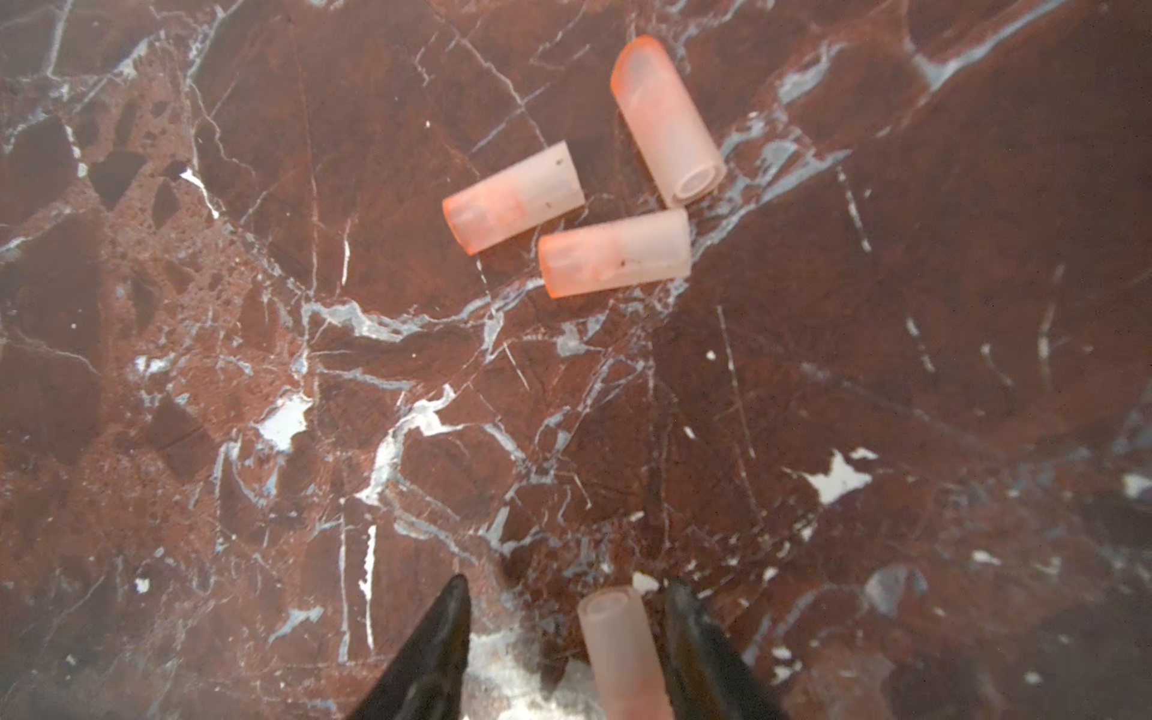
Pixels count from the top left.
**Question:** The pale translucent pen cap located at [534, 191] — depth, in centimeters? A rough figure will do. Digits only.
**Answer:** 10

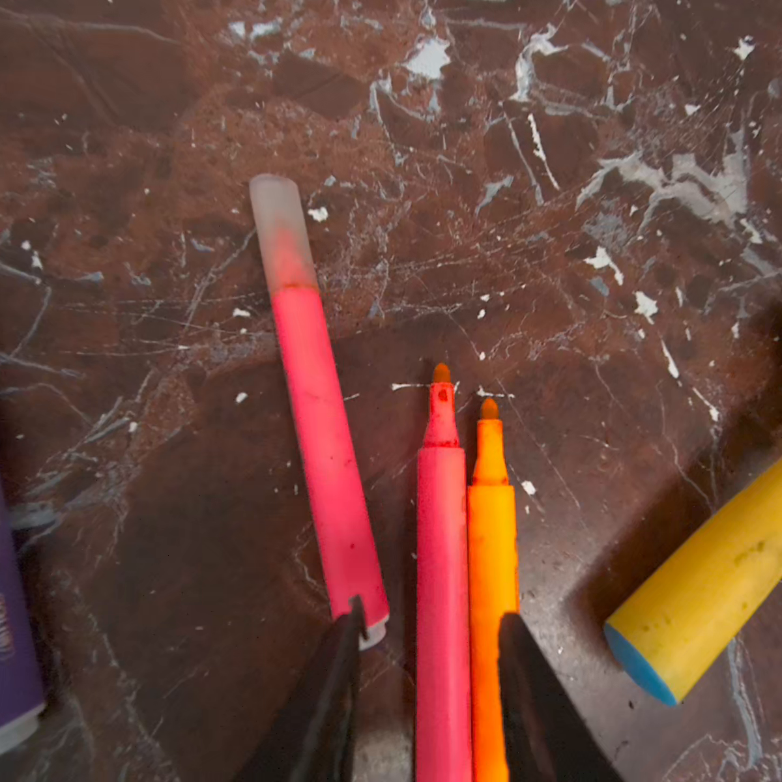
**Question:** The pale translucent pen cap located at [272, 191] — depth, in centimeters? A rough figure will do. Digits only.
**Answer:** 14

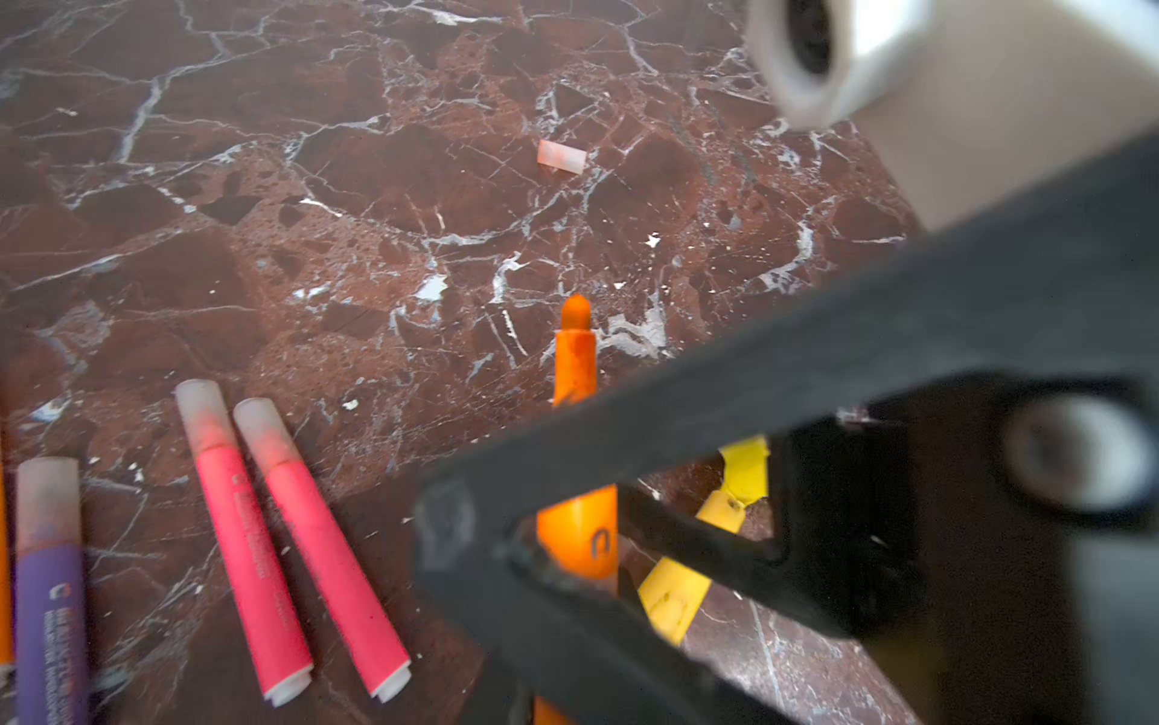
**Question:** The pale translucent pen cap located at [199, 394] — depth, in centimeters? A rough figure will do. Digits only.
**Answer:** 18

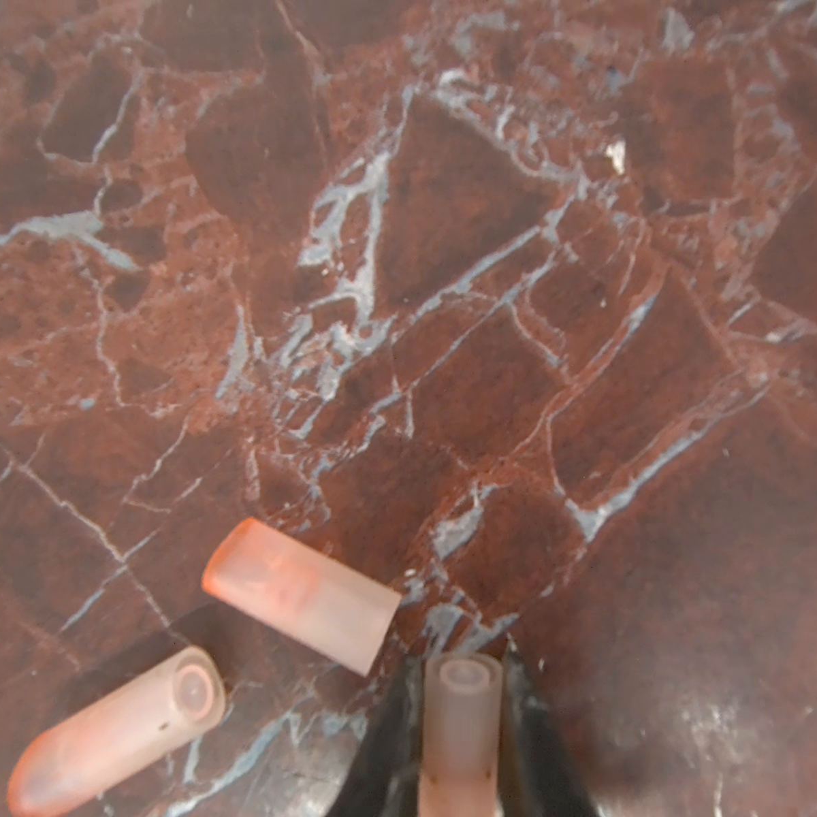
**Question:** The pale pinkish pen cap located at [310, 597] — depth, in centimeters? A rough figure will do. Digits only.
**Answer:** 9

